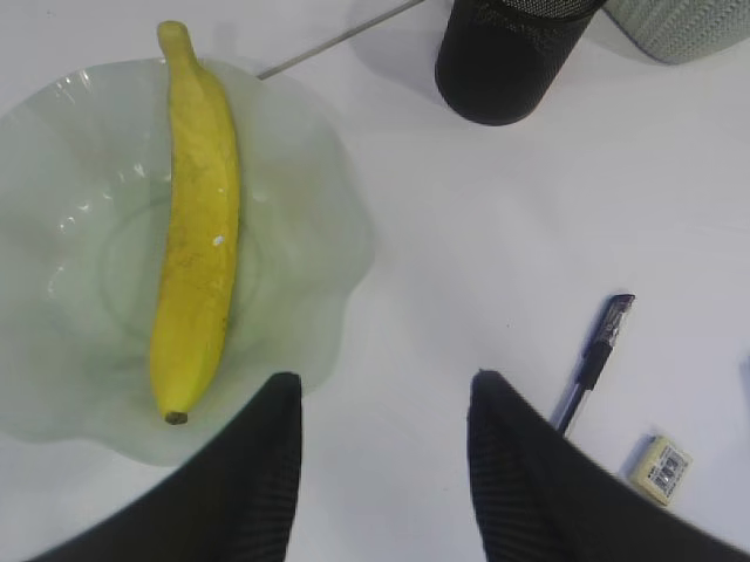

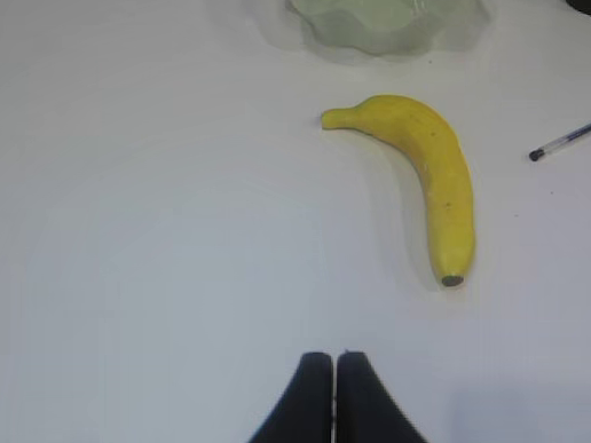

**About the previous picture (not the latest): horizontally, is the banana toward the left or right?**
left

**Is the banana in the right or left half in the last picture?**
right

